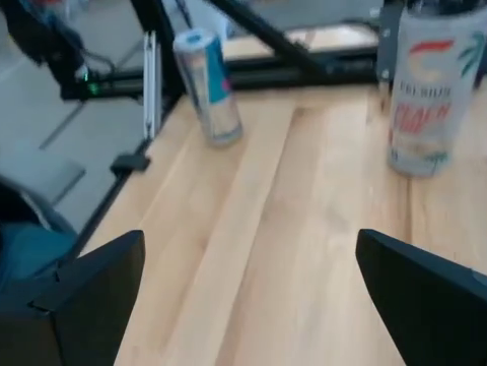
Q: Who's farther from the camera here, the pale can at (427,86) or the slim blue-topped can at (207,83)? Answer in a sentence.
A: The more distant is the slim blue-topped can.
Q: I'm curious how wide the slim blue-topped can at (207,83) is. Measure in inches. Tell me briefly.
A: Close to 1.9 inches.
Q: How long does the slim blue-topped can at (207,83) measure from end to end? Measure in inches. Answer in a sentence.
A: It's 5.5 inches long.
